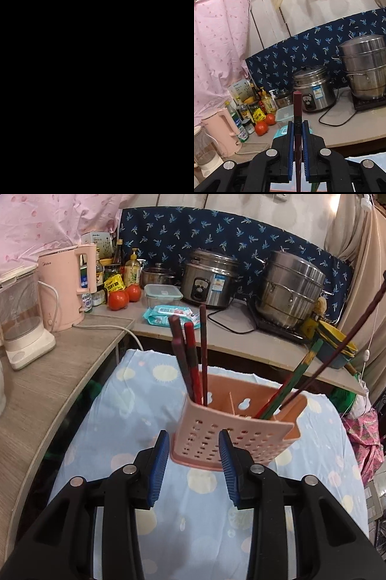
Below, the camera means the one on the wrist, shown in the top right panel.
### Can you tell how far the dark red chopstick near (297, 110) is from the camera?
About 106 millimeters.

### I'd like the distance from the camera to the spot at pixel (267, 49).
About 1104 millimeters.

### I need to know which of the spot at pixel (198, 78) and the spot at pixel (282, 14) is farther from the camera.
The spot at pixel (282, 14).

